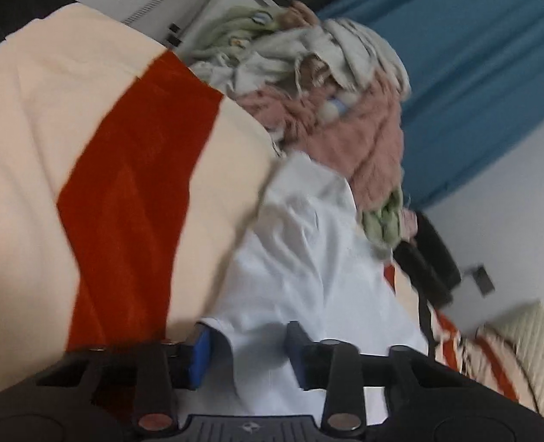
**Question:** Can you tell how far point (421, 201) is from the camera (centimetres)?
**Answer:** 210.8 cm

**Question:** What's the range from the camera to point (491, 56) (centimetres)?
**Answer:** 135.1 cm

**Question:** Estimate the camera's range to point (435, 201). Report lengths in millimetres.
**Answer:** 2090 mm

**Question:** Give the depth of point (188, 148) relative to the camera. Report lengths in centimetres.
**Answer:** 23.7 cm

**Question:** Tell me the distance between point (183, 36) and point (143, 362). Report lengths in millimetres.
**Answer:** 1128 mm

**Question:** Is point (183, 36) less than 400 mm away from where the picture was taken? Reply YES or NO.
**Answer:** NO

